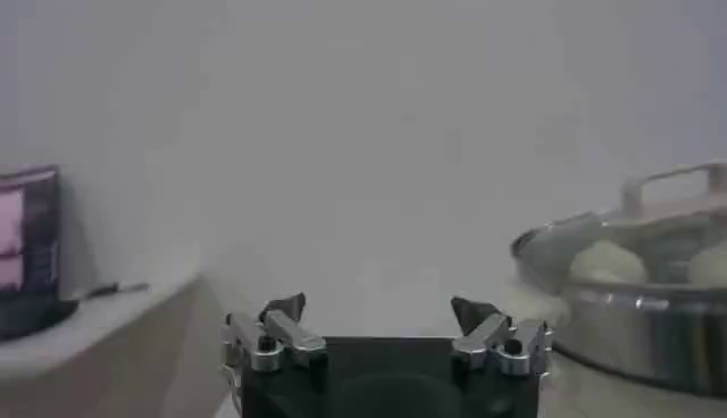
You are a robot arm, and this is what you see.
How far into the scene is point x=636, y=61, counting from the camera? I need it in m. ~0.615 m
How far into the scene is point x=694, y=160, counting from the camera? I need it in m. ~0.650 m
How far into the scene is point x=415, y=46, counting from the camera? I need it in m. ~0.644 m
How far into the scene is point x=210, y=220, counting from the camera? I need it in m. ~0.721 m
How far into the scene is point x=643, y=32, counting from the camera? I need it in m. ~0.605 m
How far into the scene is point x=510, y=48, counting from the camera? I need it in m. ~0.629 m
